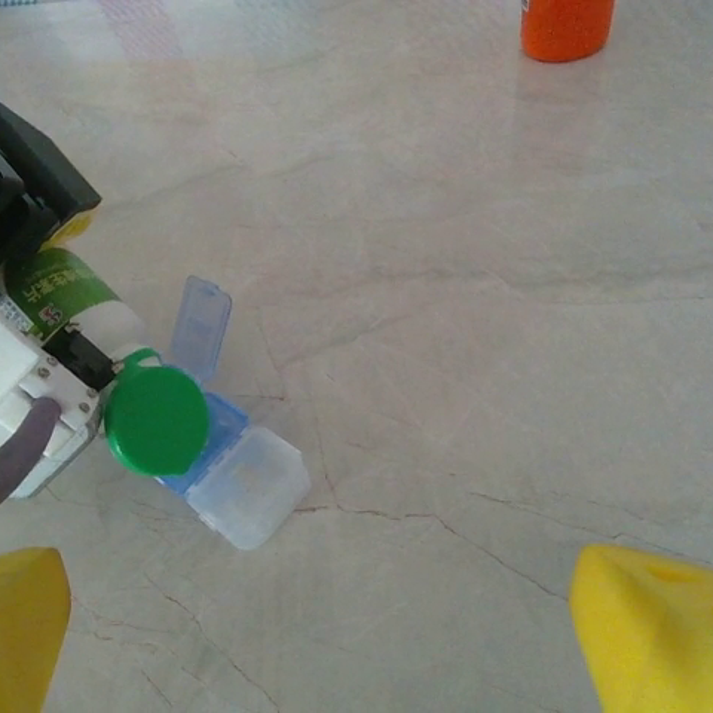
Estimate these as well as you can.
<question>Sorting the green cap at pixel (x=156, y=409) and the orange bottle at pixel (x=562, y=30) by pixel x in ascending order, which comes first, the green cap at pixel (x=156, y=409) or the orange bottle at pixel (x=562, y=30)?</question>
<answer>the green cap</answer>
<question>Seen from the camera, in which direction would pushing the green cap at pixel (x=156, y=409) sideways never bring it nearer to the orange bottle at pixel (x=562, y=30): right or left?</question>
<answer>left</answer>
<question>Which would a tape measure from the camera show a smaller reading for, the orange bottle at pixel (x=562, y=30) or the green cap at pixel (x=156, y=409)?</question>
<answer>the green cap</answer>
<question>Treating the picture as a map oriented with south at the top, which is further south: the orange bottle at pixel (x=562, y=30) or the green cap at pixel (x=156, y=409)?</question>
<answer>the orange bottle</answer>
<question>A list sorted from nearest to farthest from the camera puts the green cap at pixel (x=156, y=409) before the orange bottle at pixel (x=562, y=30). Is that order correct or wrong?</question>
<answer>correct</answer>
